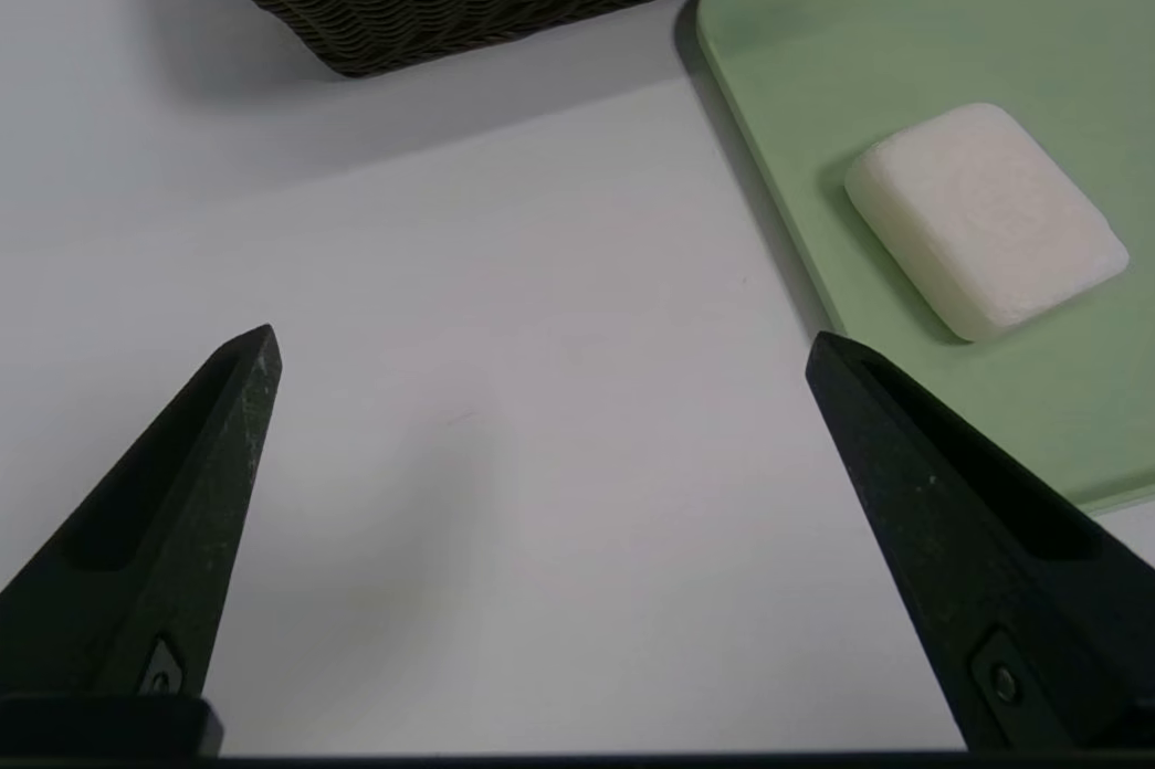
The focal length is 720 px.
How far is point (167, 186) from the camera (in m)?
0.34
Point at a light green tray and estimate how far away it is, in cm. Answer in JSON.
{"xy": [846, 52], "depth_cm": 32.1}
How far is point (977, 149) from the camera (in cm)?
26.6
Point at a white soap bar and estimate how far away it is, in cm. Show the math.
Location: (993, 231)
Endpoints: (915, 126), (1052, 307)
Apparent size = sqrt((1052 - 915)^2 + (307 - 126)^2) = 227 px
True size: about 8.3 cm
Distance = focal length * true size / apparent size = 720 * 8.3 / 227 = 26.3 cm
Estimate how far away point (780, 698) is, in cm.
23.6
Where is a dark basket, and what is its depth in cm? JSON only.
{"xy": [379, 21], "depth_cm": 30.3}
